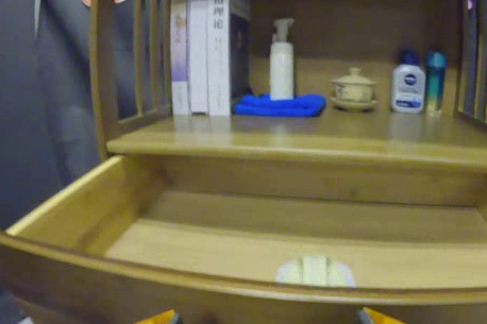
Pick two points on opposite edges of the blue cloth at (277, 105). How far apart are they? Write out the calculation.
Actual span ≈ 14.8 cm
Edge pixels: (235, 105), (324, 105)
Span in the image = 324 − 235 = 89 px
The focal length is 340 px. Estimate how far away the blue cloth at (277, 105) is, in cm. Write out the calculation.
Distance = focal length × actual span ÷ span in the image = 340 × 14.8 ÷ 89 = 56.5 cm
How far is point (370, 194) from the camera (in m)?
0.47
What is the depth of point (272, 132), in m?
0.42
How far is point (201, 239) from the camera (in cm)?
38.1
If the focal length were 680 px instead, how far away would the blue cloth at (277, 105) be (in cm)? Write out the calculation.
Distance = focal length × actual span ÷ span in the image = 680 × 14.8 ÷ 89 = 113.1 cm
